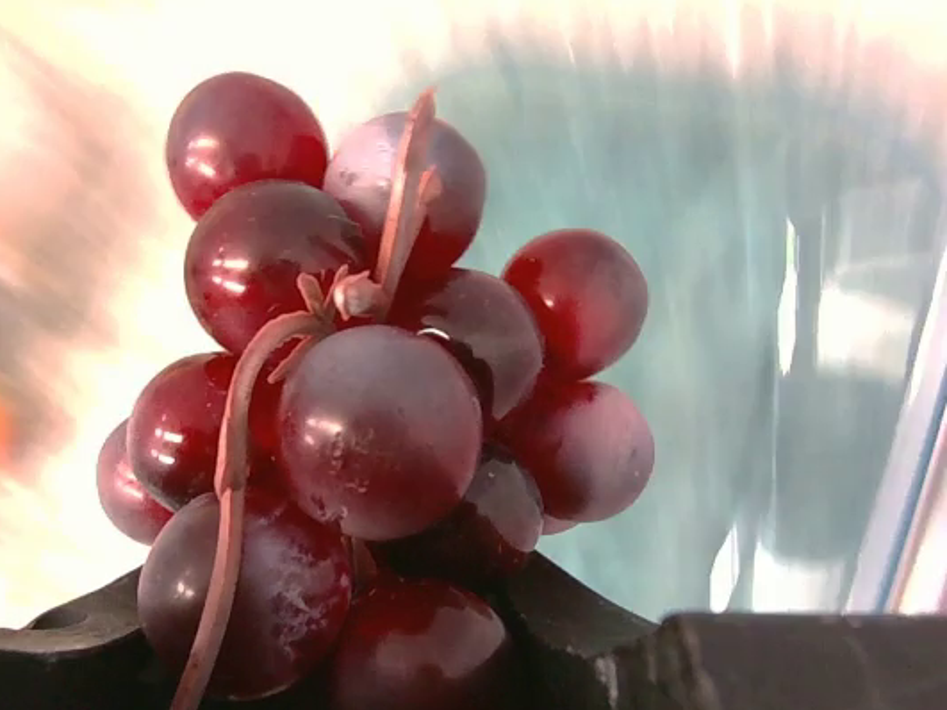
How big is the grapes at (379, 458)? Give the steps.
True span: about 2.3 cm
Opposite edges: (379, 325), (379, 539)
Span in pixels = 539 - 325 = 214 px
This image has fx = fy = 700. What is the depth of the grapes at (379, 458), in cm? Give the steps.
Depth = focal length * true span / span in pixels = 700 * 2.3 / 214 = 7.5 cm
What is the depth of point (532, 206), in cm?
33.7
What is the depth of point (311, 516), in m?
0.075
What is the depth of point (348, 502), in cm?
7.0
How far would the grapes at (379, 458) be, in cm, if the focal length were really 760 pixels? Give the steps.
Depth = focal length * true span / span in pixels = 760 * 2.3 / 214 = 8.2 cm
